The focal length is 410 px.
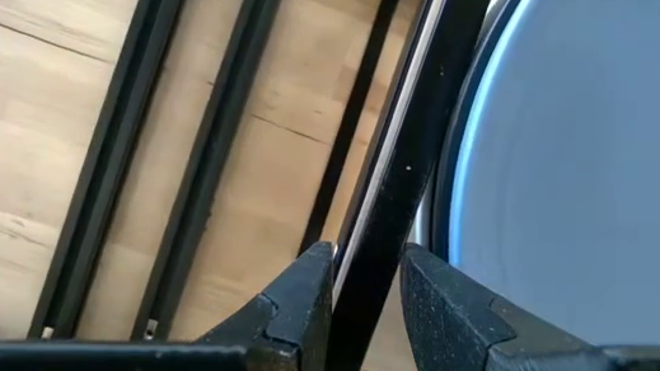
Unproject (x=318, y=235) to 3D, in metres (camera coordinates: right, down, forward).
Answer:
(-0.008, 0.034, 0.279)

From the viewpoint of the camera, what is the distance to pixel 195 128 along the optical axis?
0.864 feet

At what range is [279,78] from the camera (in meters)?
0.270

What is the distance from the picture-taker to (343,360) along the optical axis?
0.323ft

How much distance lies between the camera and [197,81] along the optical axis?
10.32 inches

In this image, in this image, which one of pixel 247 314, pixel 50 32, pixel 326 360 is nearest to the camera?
pixel 247 314

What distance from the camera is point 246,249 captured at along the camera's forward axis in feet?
0.895

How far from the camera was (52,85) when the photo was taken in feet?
0.820

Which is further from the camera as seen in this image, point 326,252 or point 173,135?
point 173,135

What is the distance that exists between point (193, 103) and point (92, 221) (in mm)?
96

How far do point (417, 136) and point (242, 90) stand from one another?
18.9 cm

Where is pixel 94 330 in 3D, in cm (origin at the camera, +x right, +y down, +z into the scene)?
(-14.9, 9.2, 26.0)

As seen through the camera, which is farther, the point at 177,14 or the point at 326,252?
the point at 177,14

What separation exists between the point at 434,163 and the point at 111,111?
223mm

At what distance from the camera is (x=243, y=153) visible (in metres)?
0.269

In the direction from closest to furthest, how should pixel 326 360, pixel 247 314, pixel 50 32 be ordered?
pixel 247 314
pixel 326 360
pixel 50 32

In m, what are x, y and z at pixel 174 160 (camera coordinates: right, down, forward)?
(-0.099, -0.016, 0.263)

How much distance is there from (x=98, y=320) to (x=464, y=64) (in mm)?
267

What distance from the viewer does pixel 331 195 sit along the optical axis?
0.915 ft

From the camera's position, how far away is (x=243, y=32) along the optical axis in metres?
0.260

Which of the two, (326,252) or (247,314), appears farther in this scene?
(326,252)

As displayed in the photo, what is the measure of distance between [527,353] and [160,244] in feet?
0.815

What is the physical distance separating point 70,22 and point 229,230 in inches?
6.25
